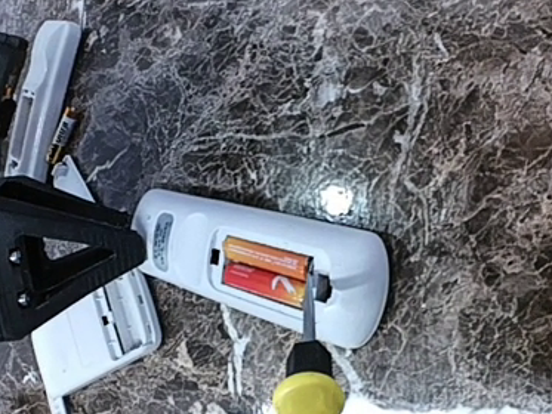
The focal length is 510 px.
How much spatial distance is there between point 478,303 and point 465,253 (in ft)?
0.062

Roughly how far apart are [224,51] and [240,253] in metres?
0.107

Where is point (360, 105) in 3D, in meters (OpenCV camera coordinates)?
(0.034, -0.041, 0.202)

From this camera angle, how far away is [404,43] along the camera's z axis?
191mm

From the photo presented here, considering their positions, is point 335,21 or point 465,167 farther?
point 335,21

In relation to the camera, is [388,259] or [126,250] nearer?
[388,259]

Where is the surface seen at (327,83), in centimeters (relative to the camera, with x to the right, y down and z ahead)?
(2.2, -5.3, 21.2)

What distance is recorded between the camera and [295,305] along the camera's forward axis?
19.1cm

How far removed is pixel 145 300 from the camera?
0.262 metres

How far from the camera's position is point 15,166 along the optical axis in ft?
1.149

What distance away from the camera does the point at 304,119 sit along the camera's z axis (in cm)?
21.8

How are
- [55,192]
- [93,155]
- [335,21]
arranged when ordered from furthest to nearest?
[93,155] > [55,192] > [335,21]

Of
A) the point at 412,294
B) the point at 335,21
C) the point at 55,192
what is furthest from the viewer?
the point at 55,192

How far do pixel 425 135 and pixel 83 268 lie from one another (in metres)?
0.173

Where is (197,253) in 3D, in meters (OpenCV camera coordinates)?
(-0.035, 0.020, 0.223)

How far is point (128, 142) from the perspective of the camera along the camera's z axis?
0.959 feet

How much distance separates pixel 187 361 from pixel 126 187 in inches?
4.24

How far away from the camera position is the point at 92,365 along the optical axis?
27.8 centimetres

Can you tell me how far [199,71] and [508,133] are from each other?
0.526ft

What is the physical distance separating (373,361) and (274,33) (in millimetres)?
154

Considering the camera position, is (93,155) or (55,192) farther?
(93,155)

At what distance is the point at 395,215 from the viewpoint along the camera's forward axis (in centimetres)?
19.0

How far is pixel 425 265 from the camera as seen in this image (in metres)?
0.182
